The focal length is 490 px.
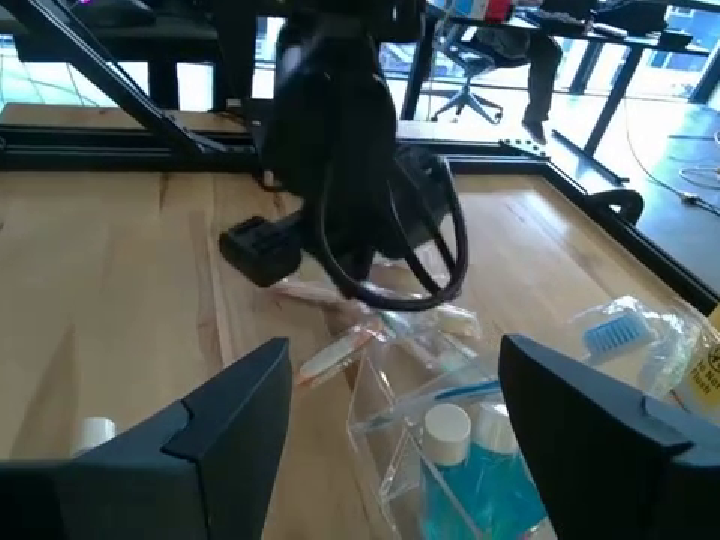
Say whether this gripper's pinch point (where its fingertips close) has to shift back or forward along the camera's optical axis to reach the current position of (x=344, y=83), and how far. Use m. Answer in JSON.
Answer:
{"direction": "forward", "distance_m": 0.111}

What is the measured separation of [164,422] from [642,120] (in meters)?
4.897

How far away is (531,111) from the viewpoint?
3.152 m

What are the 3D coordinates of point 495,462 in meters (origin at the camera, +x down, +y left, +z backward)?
(0.095, -0.067, -0.237)

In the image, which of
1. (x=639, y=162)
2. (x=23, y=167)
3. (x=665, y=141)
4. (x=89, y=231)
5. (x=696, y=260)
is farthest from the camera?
(x=665, y=141)

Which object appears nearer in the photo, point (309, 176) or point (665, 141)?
point (309, 176)

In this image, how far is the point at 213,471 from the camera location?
2.43 inches

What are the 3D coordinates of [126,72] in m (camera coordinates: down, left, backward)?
(-0.211, 0.249, -0.511)

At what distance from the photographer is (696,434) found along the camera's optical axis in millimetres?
63

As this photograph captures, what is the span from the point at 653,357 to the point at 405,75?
2988mm

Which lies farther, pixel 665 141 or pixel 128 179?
pixel 665 141

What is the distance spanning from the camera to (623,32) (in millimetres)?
2485

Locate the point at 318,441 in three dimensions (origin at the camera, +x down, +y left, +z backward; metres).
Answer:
(0.112, 0.027, -0.316)

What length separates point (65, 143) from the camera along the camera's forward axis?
0.540 meters

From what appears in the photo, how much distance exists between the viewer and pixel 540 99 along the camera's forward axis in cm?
307.2

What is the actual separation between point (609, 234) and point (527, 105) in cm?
284.9

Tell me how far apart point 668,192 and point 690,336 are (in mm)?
3428

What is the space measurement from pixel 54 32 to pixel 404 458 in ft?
1.549

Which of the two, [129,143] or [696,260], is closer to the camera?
[129,143]

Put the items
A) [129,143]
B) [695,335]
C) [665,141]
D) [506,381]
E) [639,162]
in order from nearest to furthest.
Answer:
1. [506,381]
2. [695,335]
3. [129,143]
4. [639,162]
5. [665,141]

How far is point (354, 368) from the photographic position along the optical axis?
37.1cm

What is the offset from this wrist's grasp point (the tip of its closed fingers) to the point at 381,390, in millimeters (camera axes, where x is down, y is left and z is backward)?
(71, -6, -249)

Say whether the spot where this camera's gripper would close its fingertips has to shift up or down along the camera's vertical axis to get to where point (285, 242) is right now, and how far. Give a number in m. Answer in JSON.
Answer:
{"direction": "up", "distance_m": 0.036}

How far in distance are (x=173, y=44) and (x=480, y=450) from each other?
80.2 centimetres

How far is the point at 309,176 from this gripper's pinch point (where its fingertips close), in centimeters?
15.2

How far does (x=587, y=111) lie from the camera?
3.639 m

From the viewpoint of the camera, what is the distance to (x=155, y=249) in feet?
1.438
